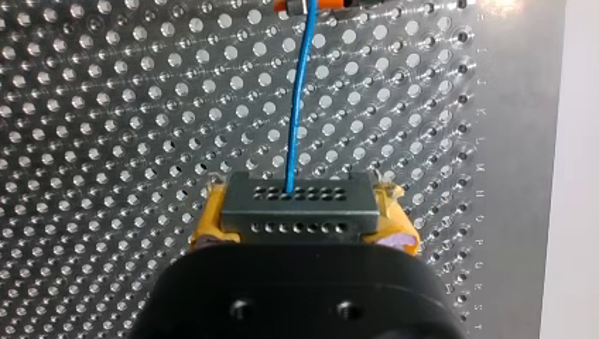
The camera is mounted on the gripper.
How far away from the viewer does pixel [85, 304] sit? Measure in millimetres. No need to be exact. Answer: 384 mm
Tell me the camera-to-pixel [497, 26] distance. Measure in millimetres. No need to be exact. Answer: 267 mm
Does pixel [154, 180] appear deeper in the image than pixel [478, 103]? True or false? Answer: true
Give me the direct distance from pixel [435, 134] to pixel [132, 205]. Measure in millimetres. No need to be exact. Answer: 240 mm
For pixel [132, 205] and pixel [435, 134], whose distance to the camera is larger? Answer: pixel [132, 205]
